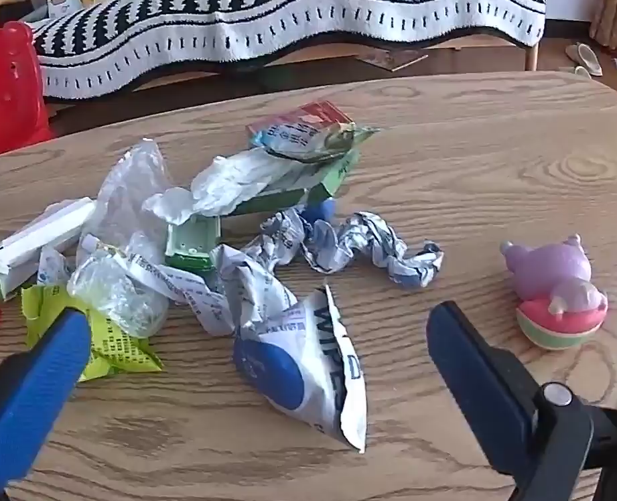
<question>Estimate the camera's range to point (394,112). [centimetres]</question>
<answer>40.8 centimetres.</answer>
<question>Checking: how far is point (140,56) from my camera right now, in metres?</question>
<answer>0.880 metres.</answer>
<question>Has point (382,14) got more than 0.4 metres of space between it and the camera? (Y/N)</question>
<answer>Y.</answer>
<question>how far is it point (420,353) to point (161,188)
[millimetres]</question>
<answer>224 millimetres.</answer>
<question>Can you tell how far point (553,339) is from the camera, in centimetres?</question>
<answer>20.1 centimetres.</answer>
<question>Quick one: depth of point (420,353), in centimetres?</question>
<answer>23.1 centimetres.</answer>
